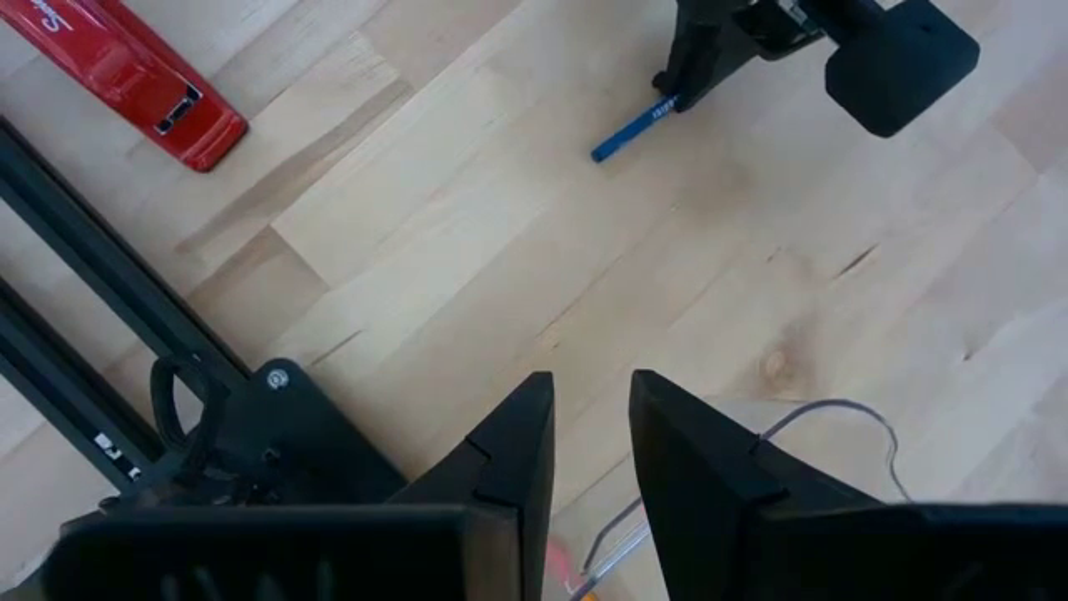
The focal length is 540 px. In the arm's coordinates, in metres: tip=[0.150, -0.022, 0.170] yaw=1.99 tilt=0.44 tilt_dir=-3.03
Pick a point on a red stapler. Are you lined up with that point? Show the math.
Red stapler: at (87, 32)
Spot straight below the gripper: (509, 363)
Error right in the image: about -0.184 m
Error up in the image: about 0.141 m
Image right, in the arm's axes = (cos(yaw), sin(yaw)) = (cos(1.99), sin(1.99)) = (-0.407, 0.913)
Image up, in the arm's axes = (-sin(yaw), cos(yaw)) = (-0.913, -0.407)
Move = error right * image right + error up * image up = -0.184 * (-0.407, 0.913) + 0.141 * (-0.913, -0.407) = (-0.054, -0.225) m
Target = tip + move = (0.150, -0.022) + (-0.054, -0.225) = (0.096, -0.247) m
Distance to move = sqrt((-0.054)^2 + (-0.225)^2) = 0.231 m
Lined up (within 0.02 m)? 0.231 >= 0.02, so no
